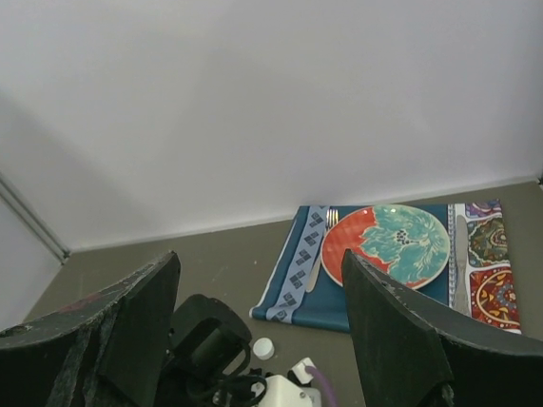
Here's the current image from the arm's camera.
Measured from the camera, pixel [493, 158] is 0.727 metres away.
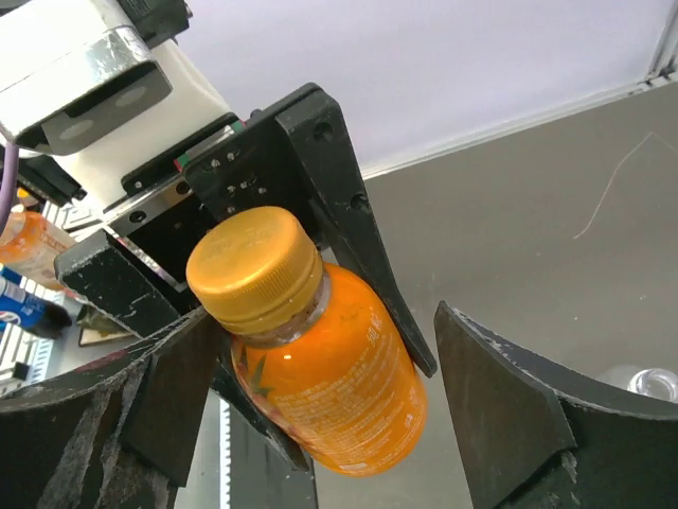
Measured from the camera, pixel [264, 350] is 0.134 metres away.
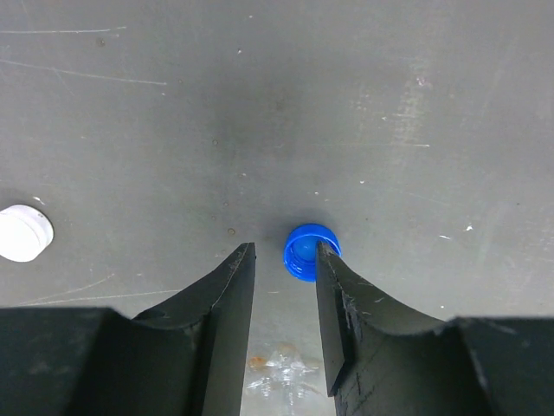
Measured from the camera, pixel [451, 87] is 0.148 metres away.
